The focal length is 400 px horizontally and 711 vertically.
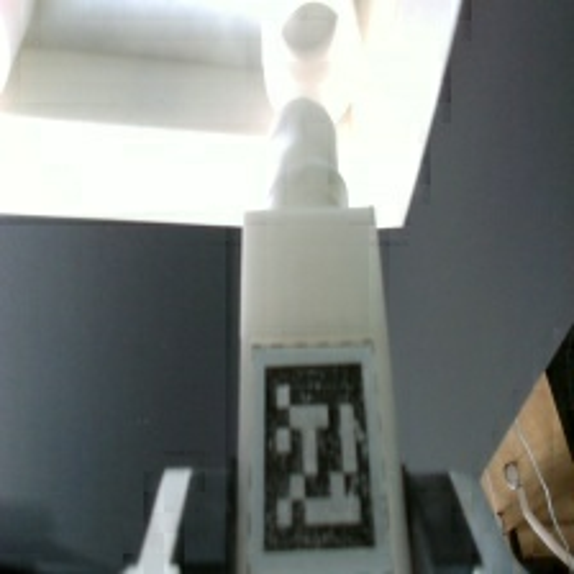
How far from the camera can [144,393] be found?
27.3 centimetres

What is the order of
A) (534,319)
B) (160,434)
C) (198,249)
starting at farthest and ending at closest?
(160,434) > (534,319) > (198,249)

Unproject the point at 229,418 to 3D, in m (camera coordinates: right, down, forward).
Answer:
(-0.045, 0.056, 0.293)

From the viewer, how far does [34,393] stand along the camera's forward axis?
0.266 m

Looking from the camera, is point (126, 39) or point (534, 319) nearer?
point (126, 39)

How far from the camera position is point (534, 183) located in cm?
20.9

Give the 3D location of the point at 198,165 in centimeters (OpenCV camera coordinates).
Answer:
(-3.6, -2.5, 15.6)

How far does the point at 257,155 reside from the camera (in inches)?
6.10

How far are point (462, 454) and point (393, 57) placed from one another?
0.259 meters

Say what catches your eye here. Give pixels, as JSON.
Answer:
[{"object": "leg", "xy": [313, 306]}]

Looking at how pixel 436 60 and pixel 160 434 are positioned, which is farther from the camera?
pixel 160 434

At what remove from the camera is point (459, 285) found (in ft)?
0.790

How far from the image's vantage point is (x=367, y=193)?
167 millimetres

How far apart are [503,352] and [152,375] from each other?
0.234 m

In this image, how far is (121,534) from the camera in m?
0.372

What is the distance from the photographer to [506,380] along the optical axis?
292mm

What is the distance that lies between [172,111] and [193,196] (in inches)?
0.79

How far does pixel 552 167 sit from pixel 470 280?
0.054 meters
